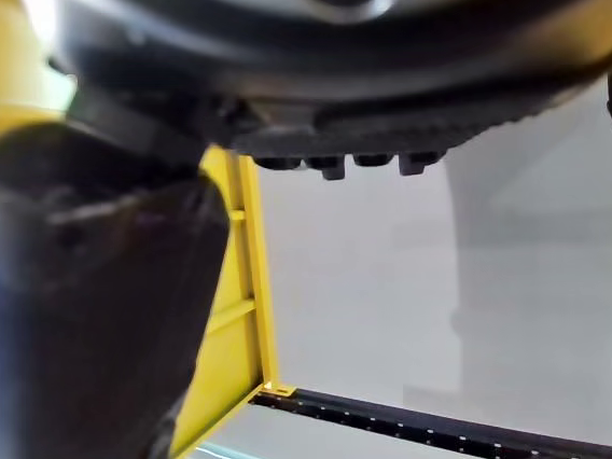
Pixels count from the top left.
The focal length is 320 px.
Judge whether the spot at pixel x=348, y=72 lies more than 5 inches away from the camera.
=> no
Which object, the spot at pixel x=417, y=165 or the spot at pixel x=206, y=317, has more distance to the camera? Reply in plain English.
=> Looking at the spot at pixel x=417, y=165 and the spot at pixel x=206, y=317, the one further back is the spot at pixel x=417, y=165.
The spot at pixel x=115, y=51 and the spot at pixel x=122, y=241: distance? Reply in plain English.
=> A straight line from the spot at pixel x=115, y=51 to the spot at pixel x=122, y=241 would be 1.0 inches long.
need distance the spot at pixel x=123, y=328 to the spot at pixel x=102, y=253
Reply in plain English.
=> The actual distance between the spot at pixel x=123, y=328 and the spot at pixel x=102, y=253 is close to 0.4 inches.
Along the viewing direction, how far away is the spot at pixel x=123, y=328? Reply in plain English.
=> The z-distance from the camera to the spot at pixel x=123, y=328 is 1.7 inches.
At what distance from the camera does the spot at pixel x=115, y=51 appear? Reply in plain English.
=> The spot at pixel x=115, y=51 appears at a camera distance of 1.7 inches.
